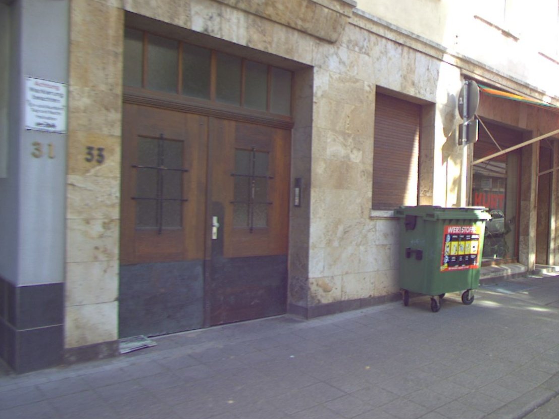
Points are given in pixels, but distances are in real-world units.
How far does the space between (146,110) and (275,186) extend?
1.71 meters

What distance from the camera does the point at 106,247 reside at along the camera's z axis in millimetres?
4489

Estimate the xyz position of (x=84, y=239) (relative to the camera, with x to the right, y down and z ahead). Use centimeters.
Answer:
(-159, 24, 440)

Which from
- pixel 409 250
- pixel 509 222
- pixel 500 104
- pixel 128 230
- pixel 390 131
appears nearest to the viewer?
pixel 128 230

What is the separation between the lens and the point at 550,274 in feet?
30.8

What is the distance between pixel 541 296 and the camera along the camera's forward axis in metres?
7.22

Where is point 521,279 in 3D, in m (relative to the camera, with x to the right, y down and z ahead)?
(4.45, 1.24, 8.72)

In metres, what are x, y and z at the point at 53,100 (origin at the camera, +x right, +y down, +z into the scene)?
(-1.78, -0.83, 4.29)

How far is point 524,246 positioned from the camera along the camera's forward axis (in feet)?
31.4

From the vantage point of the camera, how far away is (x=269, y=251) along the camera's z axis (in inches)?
237

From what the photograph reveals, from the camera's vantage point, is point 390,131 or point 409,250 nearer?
point 409,250

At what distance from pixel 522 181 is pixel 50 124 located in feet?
28.2

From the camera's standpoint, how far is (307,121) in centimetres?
595

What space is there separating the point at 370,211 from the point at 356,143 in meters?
0.89

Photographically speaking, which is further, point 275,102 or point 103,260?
point 275,102

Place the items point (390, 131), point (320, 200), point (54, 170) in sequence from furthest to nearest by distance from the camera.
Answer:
point (390, 131), point (320, 200), point (54, 170)

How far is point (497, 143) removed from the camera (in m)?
9.00

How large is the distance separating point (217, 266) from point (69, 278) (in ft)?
5.30

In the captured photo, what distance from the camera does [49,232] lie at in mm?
4270

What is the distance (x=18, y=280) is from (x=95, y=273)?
0.54 meters

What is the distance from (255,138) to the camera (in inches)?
231

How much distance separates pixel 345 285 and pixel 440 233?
1364mm

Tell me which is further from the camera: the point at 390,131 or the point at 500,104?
the point at 500,104
